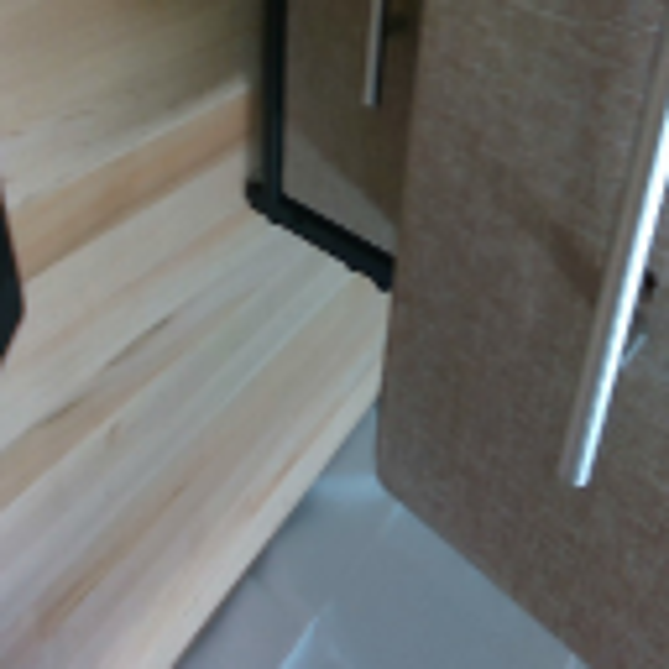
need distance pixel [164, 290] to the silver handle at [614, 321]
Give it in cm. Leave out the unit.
35.4
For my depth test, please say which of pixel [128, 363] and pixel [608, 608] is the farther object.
pixel [128, 363]
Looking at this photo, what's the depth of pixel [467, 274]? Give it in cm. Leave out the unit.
27.3
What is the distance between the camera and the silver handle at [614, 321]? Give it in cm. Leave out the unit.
20.6
